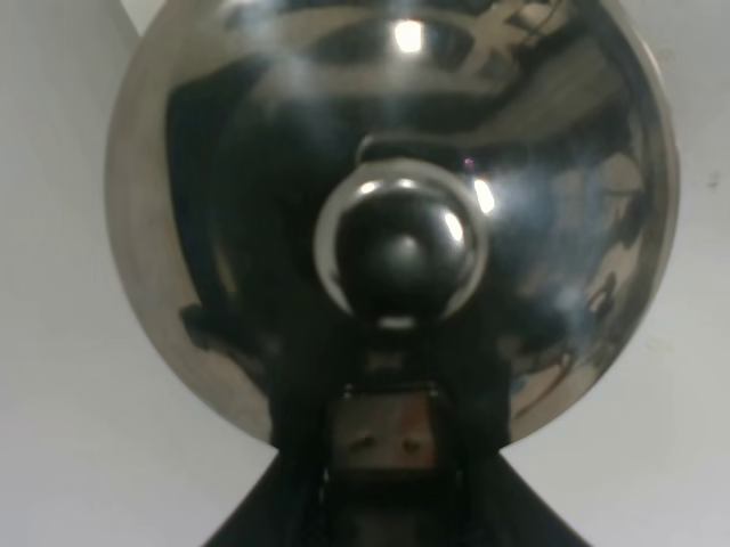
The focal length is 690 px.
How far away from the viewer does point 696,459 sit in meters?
0.27

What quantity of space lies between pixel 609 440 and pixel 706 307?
0.09m

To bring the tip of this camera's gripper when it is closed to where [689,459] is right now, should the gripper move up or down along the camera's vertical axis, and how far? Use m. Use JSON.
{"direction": "down", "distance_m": 0.042}

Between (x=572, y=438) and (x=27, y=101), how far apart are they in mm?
263

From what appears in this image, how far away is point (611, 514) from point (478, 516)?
251 millimetres

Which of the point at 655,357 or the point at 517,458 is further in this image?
the point at 517,458

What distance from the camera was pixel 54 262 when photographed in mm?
286

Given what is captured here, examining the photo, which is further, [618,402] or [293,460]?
[618,402]

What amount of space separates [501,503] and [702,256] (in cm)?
16.1

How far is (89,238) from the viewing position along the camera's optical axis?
288 millimetres

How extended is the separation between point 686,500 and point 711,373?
7.4 cm

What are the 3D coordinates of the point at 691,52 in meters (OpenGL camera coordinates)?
(0.086, 0.060, -0.187)

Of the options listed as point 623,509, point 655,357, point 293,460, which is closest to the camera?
point 293,460

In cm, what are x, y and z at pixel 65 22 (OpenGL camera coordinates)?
(-12.0, 10.1, -27.4)

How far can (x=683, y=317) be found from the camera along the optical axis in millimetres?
238

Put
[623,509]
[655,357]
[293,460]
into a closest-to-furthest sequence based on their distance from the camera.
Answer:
1. [293,460]
2. [655,357]
3. [623,509]

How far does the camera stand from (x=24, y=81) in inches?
10.65

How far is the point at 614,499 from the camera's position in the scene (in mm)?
313

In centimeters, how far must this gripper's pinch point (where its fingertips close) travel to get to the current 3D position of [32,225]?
21.4

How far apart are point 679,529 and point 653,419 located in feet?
0.21

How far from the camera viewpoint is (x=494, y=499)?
0.09 meters

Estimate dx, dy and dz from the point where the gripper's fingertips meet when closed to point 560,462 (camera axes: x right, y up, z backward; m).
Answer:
(0.083, -0.054, -0.194)

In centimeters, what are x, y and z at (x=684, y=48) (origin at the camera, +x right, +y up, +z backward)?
(8.4, 6.2, -18.7)

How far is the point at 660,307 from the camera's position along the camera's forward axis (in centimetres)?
24.1

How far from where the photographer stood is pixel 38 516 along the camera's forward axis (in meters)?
0.31

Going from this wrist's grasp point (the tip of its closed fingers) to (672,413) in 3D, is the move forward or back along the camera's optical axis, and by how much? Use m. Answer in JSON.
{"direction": "forward", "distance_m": 0.143}
